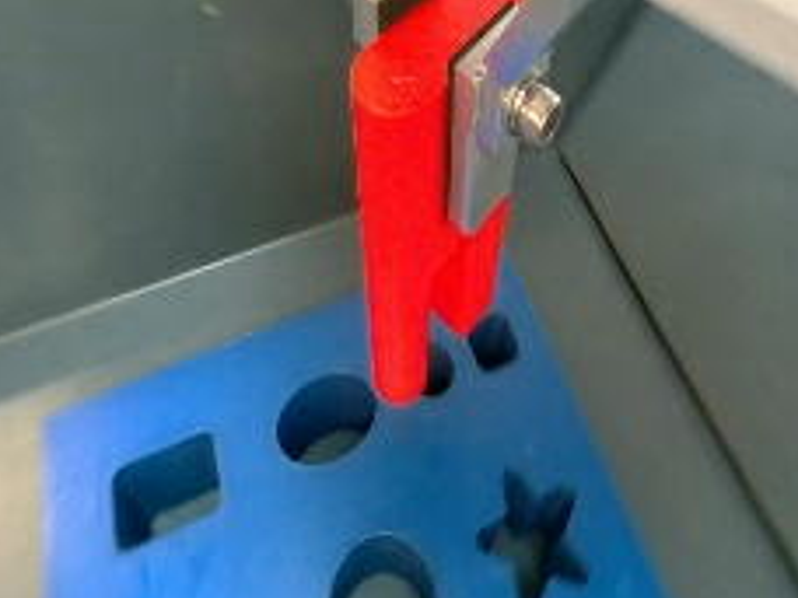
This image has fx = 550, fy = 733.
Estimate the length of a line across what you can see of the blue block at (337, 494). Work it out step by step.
Actual size ≈ 24.3 cm
Opposite edges: (47, 494), (614, 494)
Apparent size = 614 - 47 = 567 px
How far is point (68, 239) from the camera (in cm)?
30.4
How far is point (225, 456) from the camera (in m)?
0.239
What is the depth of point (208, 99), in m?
0.299
